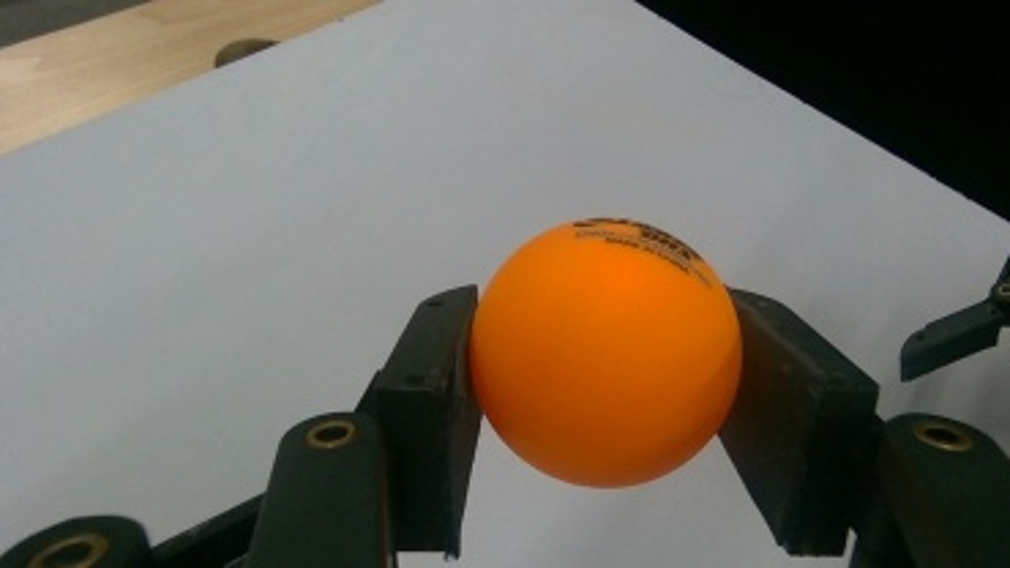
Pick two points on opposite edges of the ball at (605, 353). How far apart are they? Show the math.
Real size ~ 4.1 cm
Edges: (470, 353), (741, 353)
Apparent size = 741 - 470 = 271 px
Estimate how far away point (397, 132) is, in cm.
32.2
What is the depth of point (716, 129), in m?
0.380
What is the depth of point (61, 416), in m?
0.211
